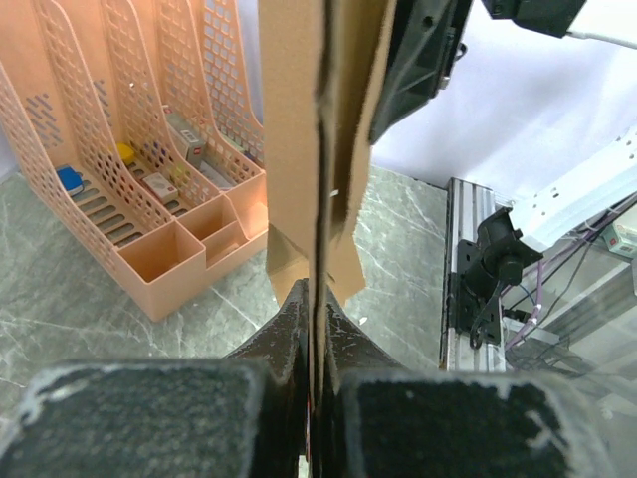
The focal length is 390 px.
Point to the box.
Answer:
[297,139]

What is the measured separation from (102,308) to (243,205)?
240 mm

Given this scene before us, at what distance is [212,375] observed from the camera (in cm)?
3.4

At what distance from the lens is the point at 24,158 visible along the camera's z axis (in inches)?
20.96

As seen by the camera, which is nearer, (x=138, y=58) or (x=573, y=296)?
(x=138, y=58)

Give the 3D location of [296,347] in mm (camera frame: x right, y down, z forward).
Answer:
(-5, 23, 86)

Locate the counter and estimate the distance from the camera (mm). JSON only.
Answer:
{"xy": [59, 330], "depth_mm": 466}

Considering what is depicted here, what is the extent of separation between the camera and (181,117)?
0.664 m

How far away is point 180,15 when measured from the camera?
555mm

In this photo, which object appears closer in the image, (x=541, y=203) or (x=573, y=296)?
(x=541, y=203)

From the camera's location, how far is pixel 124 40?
0.524m

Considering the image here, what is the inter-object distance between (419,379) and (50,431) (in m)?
0.031

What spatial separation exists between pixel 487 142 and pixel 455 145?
61 mm

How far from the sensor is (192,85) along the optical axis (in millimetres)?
608

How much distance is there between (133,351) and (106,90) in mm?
400

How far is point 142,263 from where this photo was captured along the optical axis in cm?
49.6

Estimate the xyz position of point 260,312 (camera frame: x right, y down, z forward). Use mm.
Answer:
(-79, 98, 540)

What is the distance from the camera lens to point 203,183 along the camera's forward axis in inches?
22.71

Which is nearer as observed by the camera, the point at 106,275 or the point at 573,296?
the point at 106,275

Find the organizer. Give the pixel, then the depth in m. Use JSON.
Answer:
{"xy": [129, 178], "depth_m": 0.532}
